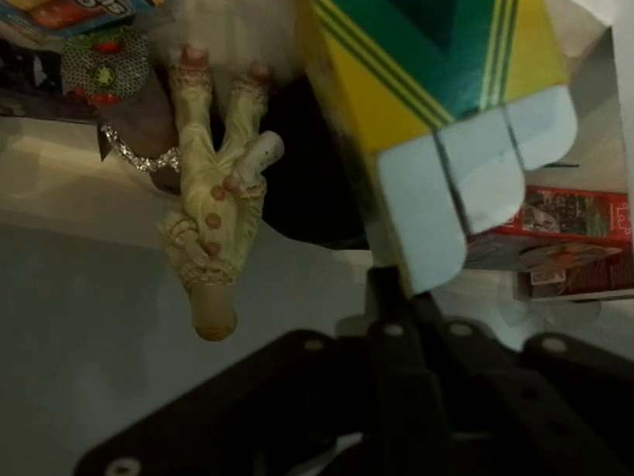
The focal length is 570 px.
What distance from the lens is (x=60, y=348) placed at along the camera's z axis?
491 millimetres

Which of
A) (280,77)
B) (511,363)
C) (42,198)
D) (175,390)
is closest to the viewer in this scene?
(511,363)

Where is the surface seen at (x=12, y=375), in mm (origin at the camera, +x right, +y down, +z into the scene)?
(-257, 116, 465)

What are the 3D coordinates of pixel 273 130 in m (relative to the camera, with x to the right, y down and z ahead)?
(-0.030, -0.074, 0.393)

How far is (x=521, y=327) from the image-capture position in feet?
2.88

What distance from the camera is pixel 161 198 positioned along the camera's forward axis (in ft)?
1.88

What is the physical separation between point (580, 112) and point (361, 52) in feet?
1.22

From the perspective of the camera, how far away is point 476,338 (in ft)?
0.42

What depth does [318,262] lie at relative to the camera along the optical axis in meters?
0.68

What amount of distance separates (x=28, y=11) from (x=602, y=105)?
0.39 metres

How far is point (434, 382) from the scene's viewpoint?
0.10m

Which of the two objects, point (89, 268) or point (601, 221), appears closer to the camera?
point (89, 268)

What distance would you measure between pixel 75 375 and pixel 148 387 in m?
0.07

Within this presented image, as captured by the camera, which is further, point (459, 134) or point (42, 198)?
point (42, 198)

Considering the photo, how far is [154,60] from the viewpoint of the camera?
37.5 centimetres

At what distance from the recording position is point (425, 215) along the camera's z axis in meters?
0.14

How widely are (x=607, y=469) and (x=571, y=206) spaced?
58.1 cm
